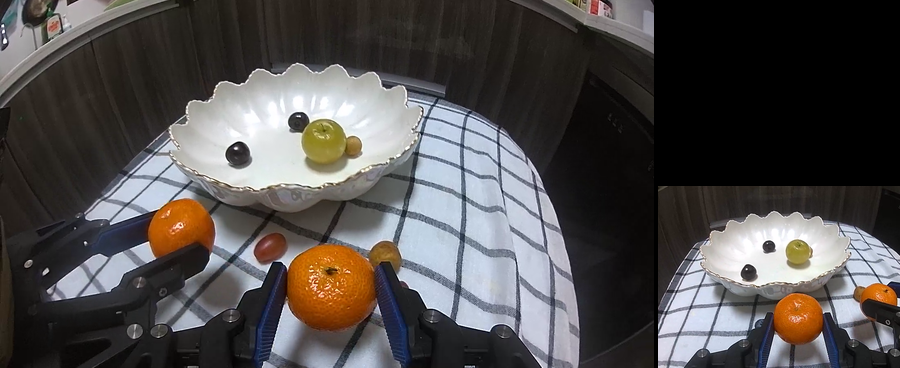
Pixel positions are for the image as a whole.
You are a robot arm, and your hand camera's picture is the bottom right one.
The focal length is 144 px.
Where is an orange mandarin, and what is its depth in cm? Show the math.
Position in the image: (798, 318)
Edge pixels: (773, 319), (822, 319)
Span in the image = 822 − 773 = 49 px
Real span ≈ 3.9 cm
Distance = focal length × real span / span in the image = 144 × 3.9 / 49 = 11.5 cm
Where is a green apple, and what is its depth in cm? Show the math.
Position in the image: (798, 251)
Edge pixels: (788, 244), (807, 260)
Span in the image = √((807 − 788)² + (260 − 244)²) = 25 px
Real span ≈ 4.8 cm
Distance = focal length × real span / span in the image = 144 × 4.8 / 25 = 27.6 cm
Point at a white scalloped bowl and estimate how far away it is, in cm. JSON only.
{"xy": [724, 246], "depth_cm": 28.7}
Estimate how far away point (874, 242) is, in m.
0.386
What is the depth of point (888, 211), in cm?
61.3
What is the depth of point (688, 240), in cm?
70.1
